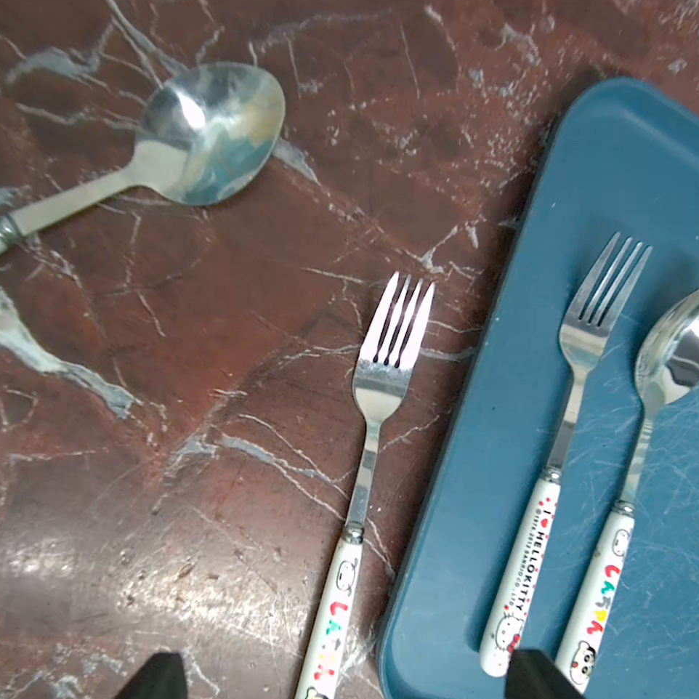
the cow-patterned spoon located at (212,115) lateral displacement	Left 0.040 m.
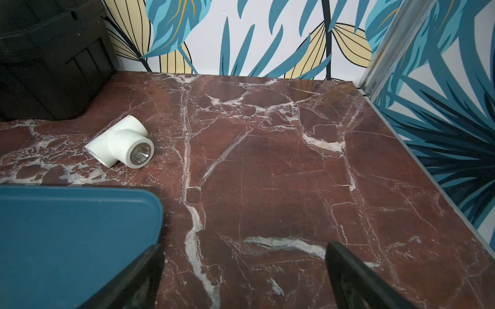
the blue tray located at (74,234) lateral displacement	Left 0.161 m.
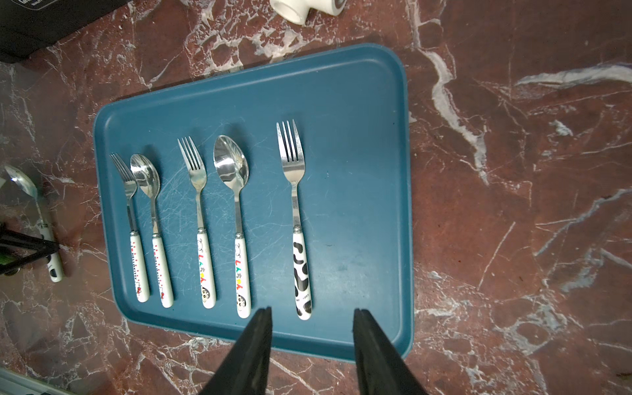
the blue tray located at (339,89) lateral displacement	Right 0.024 m.
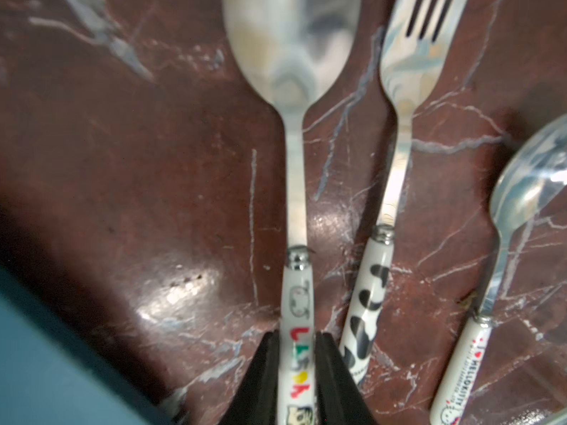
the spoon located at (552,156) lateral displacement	Right 0.091 m.
